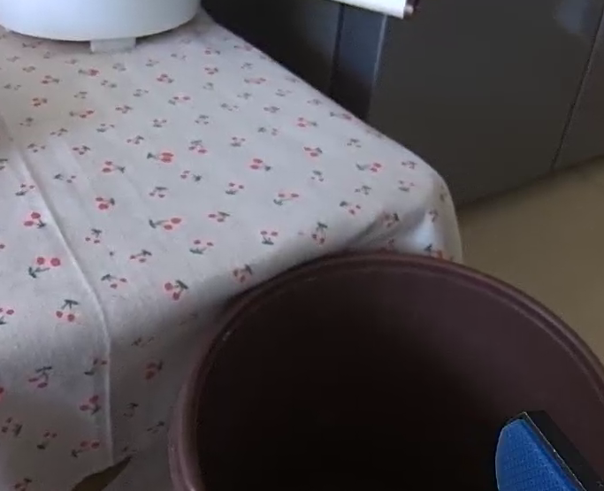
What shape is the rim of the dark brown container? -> Round
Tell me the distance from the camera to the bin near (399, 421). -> Approx. 18.8 inches.
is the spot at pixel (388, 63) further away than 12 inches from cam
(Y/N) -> Y.
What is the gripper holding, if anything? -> Nothing that can be seen
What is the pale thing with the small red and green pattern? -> It is a cloth covering a table, printed with small cherries.
